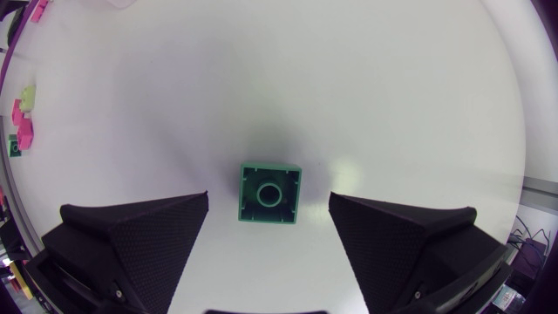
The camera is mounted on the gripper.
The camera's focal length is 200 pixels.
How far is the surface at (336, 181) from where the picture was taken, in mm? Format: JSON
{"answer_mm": 126}
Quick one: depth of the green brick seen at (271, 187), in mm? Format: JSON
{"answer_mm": 113}
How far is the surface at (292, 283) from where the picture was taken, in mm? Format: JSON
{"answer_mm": 129}
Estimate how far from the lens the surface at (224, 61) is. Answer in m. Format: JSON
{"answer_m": 0.120}
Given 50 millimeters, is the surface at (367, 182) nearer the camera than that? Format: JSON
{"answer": false}
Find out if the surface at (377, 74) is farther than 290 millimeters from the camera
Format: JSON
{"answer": false}
